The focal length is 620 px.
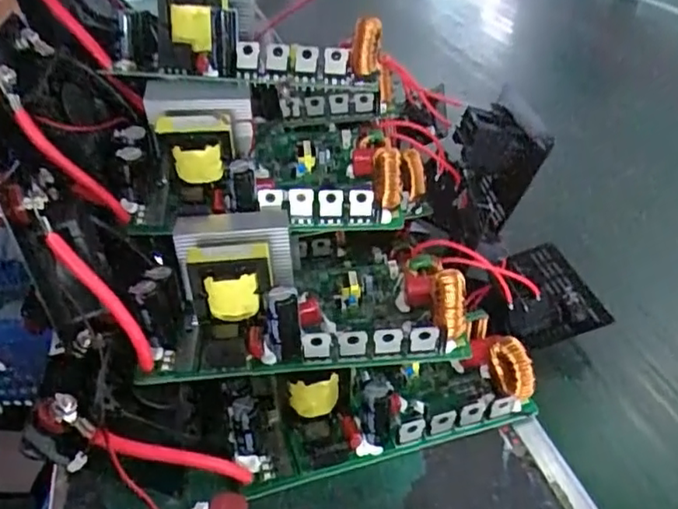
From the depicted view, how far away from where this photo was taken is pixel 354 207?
0.408 meters

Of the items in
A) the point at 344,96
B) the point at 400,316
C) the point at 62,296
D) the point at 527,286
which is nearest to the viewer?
the point at 62,296

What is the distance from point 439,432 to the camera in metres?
0.370

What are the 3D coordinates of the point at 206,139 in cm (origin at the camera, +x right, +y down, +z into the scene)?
(-8.5, -7.4, 40.1)

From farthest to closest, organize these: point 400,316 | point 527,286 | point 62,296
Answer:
point 527,286 > point 400,316 > point 62,296

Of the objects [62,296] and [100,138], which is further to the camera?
[100,138]

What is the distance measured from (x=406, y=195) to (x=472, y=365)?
133 mm

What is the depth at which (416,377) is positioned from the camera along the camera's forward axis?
1.336 feet

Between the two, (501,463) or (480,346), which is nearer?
(501,463)

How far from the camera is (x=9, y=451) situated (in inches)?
33.21

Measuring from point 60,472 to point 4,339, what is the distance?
0.735 m

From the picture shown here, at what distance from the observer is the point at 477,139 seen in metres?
0.475

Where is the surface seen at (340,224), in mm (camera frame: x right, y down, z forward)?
(1, -20, 416)

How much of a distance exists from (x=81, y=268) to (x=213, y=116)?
0.130 metres

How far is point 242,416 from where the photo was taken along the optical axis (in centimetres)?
35.2

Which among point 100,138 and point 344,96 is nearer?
point 100,138

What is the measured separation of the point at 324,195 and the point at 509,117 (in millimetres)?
160

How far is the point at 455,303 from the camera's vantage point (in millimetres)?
336

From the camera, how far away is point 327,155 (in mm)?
439

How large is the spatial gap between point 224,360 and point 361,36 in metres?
0.201

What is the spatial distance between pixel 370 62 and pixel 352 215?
9.7 centimetres

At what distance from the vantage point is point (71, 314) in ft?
1.115

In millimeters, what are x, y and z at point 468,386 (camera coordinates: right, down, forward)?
(84, 86, 405)
